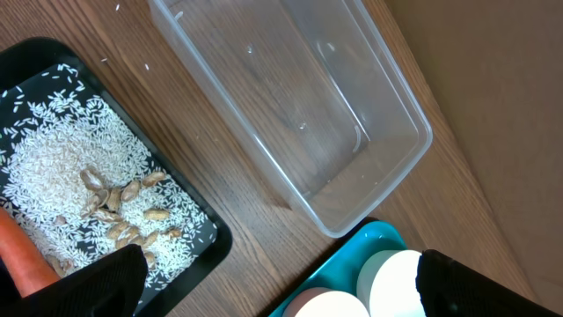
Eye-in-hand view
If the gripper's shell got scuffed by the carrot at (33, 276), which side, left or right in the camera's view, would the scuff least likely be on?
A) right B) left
A)
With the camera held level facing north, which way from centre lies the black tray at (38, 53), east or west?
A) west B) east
A)
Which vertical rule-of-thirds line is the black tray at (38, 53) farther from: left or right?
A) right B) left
A)
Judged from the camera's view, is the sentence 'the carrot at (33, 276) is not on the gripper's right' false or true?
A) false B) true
B)
